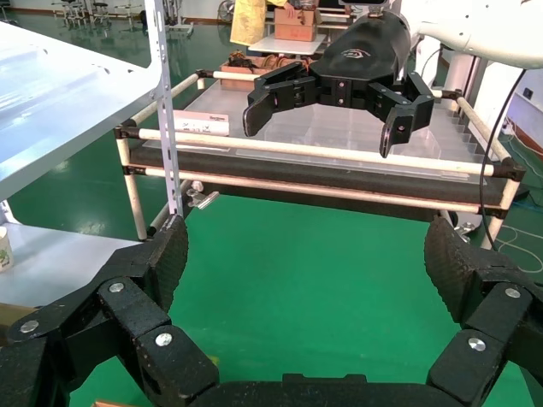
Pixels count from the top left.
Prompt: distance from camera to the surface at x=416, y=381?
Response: Approx. 488 mm

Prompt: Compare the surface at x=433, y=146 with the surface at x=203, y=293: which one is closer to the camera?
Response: The surface at x=203, y=293

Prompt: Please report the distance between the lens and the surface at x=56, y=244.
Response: Approx. 904 mm

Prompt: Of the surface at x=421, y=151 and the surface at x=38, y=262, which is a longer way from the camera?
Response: The surface at x=421, y=151

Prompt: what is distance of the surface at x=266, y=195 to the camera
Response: Approx. 932 mm

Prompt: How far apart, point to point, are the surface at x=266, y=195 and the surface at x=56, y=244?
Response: Approx. 513 mm

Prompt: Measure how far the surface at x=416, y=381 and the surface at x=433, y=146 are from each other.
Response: Approx. 738 mm

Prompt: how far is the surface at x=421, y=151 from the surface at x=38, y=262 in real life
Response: Approx. 987 mm

